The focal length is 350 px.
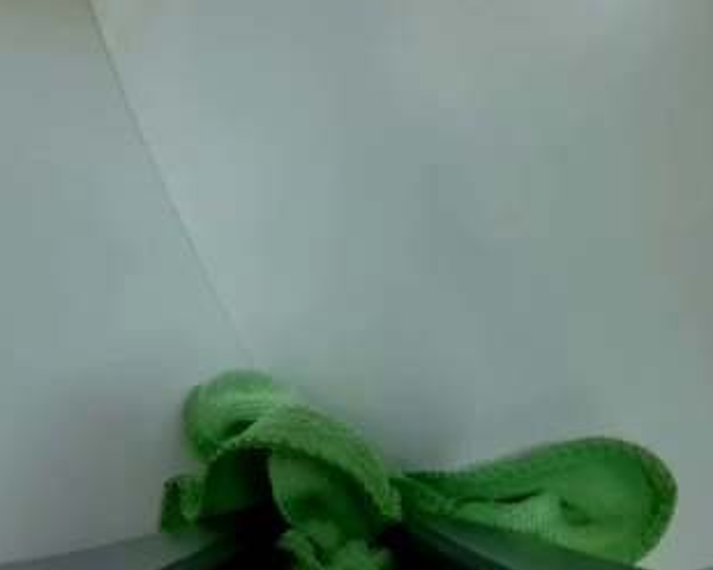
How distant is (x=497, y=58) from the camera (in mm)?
93

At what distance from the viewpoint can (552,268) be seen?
0.321ft

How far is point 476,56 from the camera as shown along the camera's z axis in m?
0.09

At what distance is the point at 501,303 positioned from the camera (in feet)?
0.33

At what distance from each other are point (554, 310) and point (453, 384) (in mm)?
39

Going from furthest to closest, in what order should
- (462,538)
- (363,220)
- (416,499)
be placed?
(363,220) > (416,499) > (462,538)

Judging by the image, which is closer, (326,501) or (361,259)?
(326,501)

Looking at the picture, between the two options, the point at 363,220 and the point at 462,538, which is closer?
the point at 462,538

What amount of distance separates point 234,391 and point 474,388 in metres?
0.07

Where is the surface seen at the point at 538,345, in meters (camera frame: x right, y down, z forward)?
(0.056, 0.017, 0.099)

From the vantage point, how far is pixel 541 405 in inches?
3.95

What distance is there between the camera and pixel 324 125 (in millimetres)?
109

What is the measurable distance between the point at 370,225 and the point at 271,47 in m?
0.07

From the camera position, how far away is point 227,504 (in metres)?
0.08

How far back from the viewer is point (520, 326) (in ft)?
0.33

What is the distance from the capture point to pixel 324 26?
10.4cm

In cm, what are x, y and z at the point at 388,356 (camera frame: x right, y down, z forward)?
(1.1, 2.3, 11.0)

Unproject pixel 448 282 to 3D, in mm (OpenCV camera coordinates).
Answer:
(28, -1, 104)

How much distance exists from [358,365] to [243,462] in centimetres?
4.8

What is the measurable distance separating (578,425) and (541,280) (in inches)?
1.98

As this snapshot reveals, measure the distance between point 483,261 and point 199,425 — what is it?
0.322 feet

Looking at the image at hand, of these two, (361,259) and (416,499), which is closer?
(416,499)

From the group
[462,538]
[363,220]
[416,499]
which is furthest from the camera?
[363,220]
